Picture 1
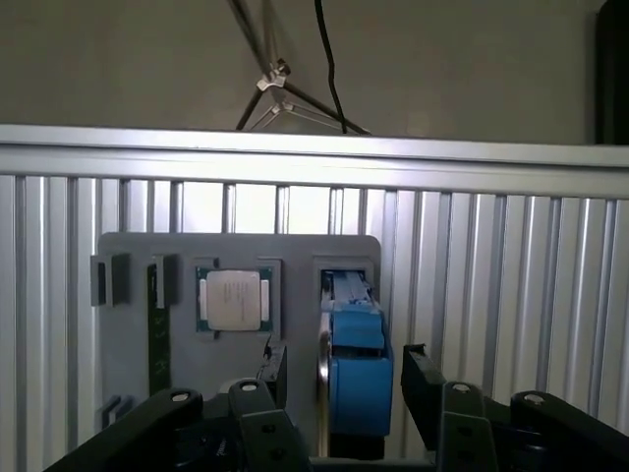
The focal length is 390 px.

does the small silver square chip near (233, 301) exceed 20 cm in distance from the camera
yes
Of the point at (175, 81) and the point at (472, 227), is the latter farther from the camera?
no
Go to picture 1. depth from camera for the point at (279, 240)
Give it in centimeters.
Roughly 27.7 cm from the viewpoint.
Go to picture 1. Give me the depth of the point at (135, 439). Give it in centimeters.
Around 7.8 cm.
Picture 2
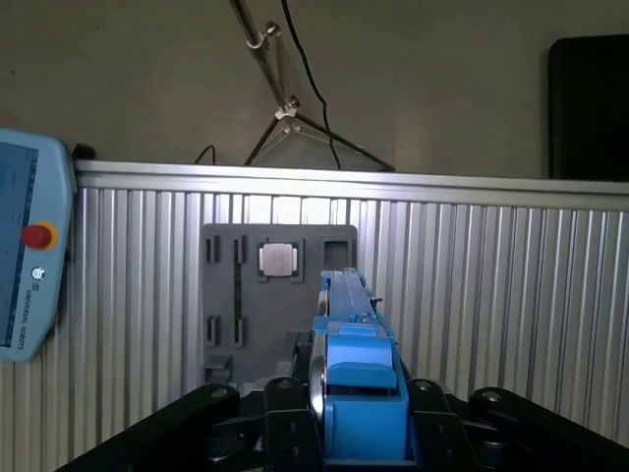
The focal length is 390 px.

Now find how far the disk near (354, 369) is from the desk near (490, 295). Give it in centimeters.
They're about 47.6 cm apart.
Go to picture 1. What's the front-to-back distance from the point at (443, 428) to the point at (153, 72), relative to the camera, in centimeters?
By about 96.3 cm.
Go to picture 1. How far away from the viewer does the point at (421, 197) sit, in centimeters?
It's 28.2 cm away.
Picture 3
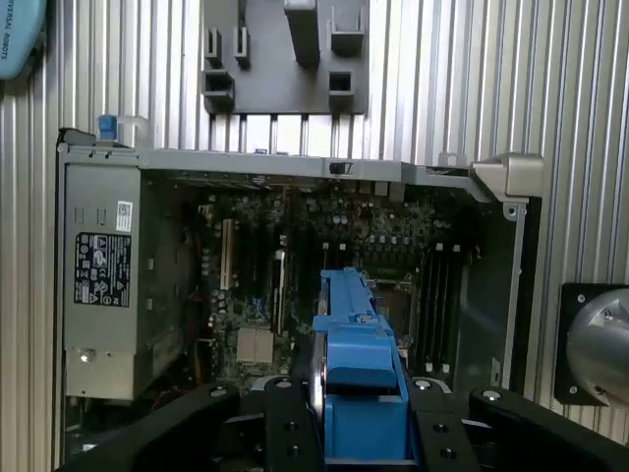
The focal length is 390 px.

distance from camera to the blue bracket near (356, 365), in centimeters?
About 10.0 cm.
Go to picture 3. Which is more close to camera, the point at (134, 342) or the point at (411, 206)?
The point at (134, 342) sits closer.
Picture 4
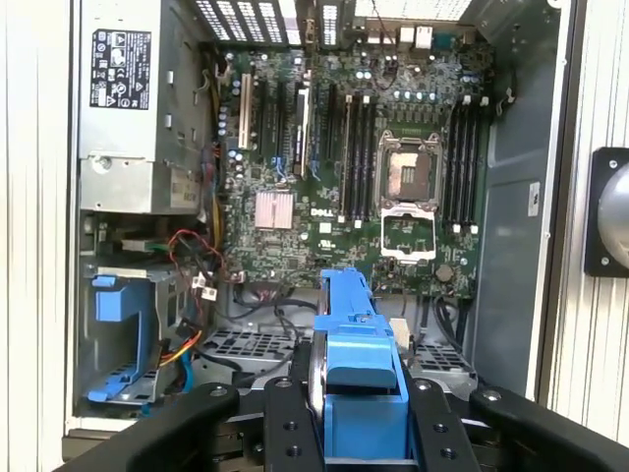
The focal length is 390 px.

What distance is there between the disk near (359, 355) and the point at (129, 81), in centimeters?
32.0 cm
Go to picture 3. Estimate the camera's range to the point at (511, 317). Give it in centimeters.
I'd estimate 33.3 cm.
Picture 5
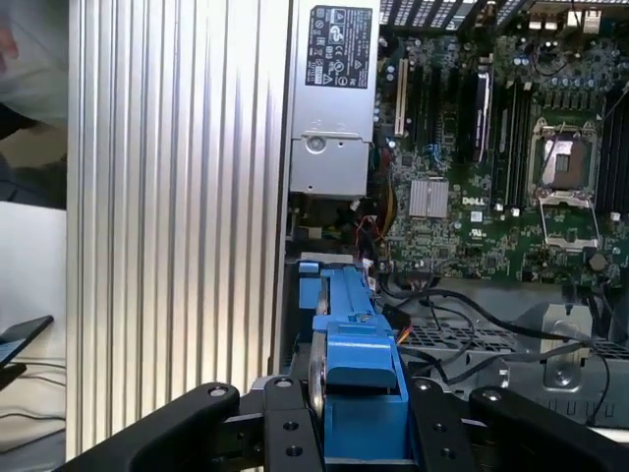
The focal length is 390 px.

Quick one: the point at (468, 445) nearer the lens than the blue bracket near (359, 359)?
yes
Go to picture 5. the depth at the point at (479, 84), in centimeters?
That's 38.2 cm.
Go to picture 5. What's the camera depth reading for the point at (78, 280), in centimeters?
50.2 cm.
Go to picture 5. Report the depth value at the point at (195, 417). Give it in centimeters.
8.7 cm or so.
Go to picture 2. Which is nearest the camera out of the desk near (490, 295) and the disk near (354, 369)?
Closer: the disk
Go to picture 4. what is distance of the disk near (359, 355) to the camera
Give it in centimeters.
Maybe 10.0 cm.
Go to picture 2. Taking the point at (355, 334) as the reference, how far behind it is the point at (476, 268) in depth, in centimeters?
40.8 cm farther.
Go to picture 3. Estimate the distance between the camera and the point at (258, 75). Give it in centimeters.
48.0 cm or so.
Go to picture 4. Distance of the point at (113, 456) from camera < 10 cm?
yes
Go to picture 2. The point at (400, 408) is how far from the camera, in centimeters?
About 9.3 cm.
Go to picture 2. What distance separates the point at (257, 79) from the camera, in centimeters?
It's 130.8 cm away.
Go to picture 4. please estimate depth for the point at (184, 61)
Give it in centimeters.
The point at (184, 61) sits about 37.0 cm away.
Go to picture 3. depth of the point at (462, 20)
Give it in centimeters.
47.5 cm or so.
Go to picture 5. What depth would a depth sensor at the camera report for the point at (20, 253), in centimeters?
The camera is 61.8 cm from the point at (20, 253).
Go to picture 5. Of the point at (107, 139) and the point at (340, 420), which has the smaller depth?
The point at (340, 420) is nearer the lens.
